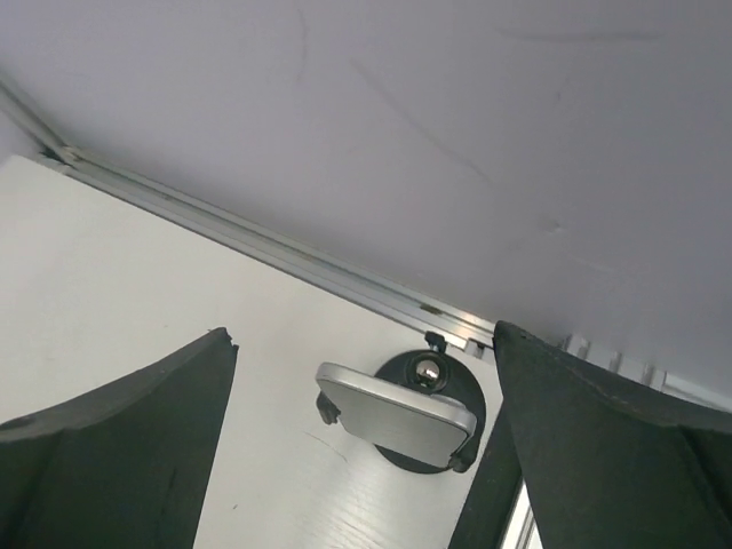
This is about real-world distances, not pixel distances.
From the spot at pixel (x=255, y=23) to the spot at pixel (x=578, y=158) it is 21 cm.
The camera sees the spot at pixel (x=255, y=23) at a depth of 27 cm.
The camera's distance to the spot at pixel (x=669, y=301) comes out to 31 cm.
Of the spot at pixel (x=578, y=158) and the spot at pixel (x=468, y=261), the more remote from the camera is the spot at pixel (x=468, y=261).
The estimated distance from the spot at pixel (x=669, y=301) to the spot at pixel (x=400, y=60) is 25 cm.
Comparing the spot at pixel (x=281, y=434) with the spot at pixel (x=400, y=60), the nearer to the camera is the spot at pixel (x=400, y=60).
